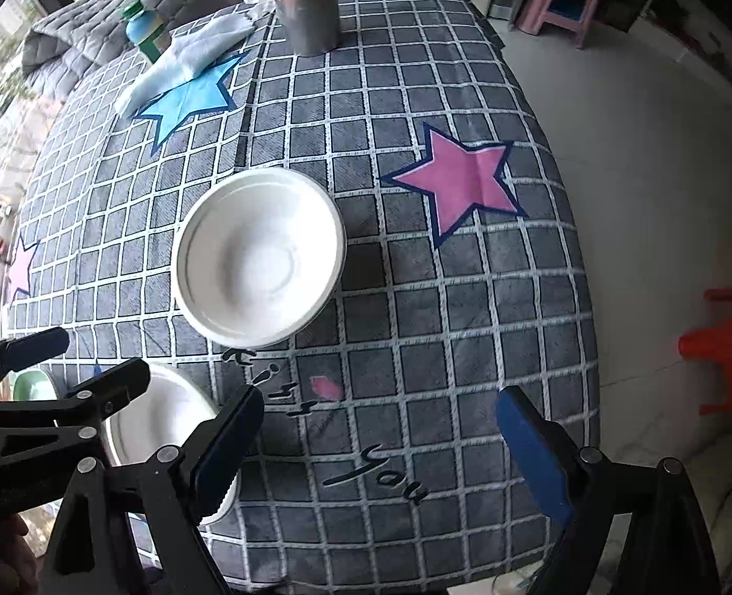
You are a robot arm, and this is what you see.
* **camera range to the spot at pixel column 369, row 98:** 0.279m
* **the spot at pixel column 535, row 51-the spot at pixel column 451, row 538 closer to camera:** The spot at pixel column 451, row 538
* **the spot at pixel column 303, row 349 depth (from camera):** 0.237m
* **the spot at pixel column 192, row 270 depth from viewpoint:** 0.217m
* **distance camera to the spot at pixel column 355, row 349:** 0.239m
